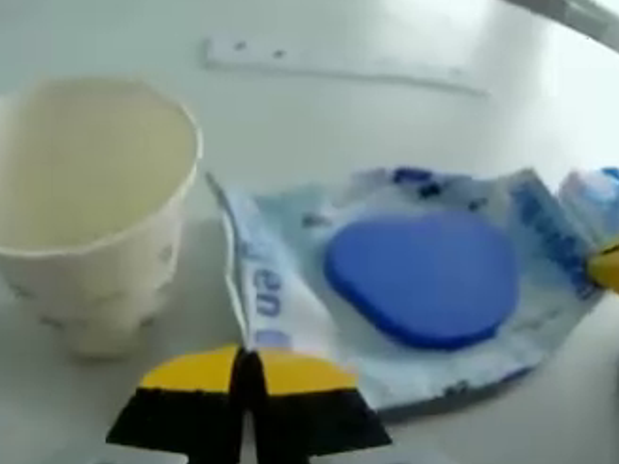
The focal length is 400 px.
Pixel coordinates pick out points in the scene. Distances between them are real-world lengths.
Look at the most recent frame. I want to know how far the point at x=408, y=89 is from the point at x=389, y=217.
17.7 centimetres

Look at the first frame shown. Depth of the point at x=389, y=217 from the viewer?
19.8 centimetres

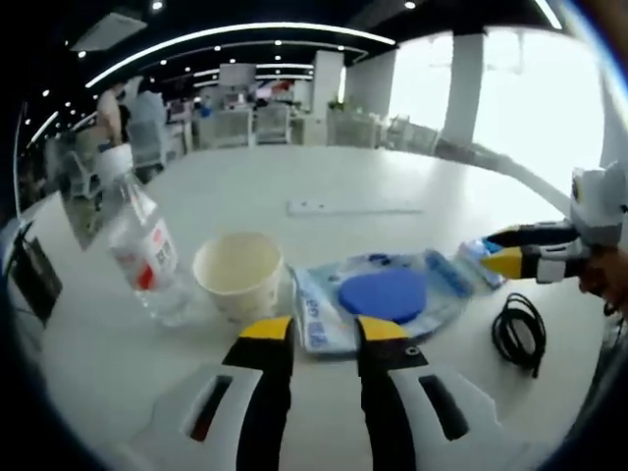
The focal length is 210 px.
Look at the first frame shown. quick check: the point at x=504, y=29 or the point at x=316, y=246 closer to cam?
the point at x=316, y=246

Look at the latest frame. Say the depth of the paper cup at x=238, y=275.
16.6 centimetres

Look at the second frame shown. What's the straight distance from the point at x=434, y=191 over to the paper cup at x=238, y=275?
57.1 centimetres

